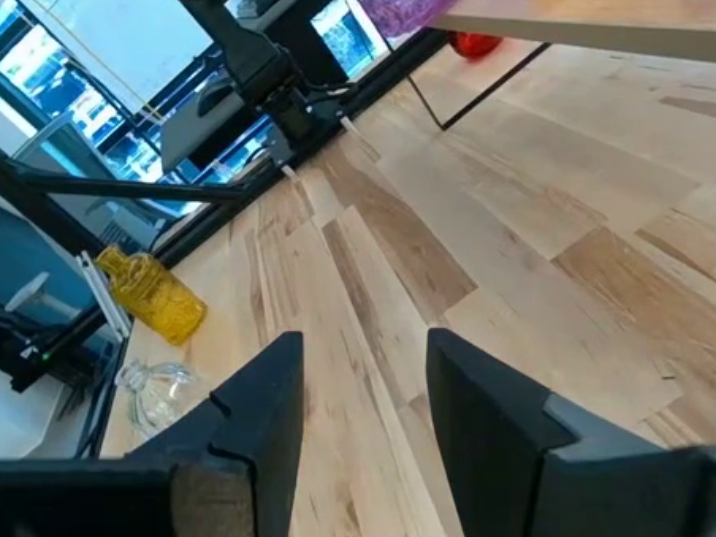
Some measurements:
I need the actual distance from the point at (693, 68) to the point at (119, 190), not the on-screen one. Answer in centimetres. Answer: 67.1 centimeters.
the point at (284, 352) further from lens than the point at (612, 111) Answer: No.
Which is nearer to the camera, would you say: the point at (536, 143) or the point at (365, 141)? Answer: The point at (536, 143).
Between the point at (119, 190) and the point at (693, 68), what's closest to the camera? Answer: The point at (693, 68).
Compute the norm of the vector from the point at (365, 141) to the point at (284, 352). Answer in centimetres. Answer: 59.4 centimeters.
How far does the point at (388, 323) lie from the point of view of this shot, in centimetres? Answer: 38.6 centimeters.
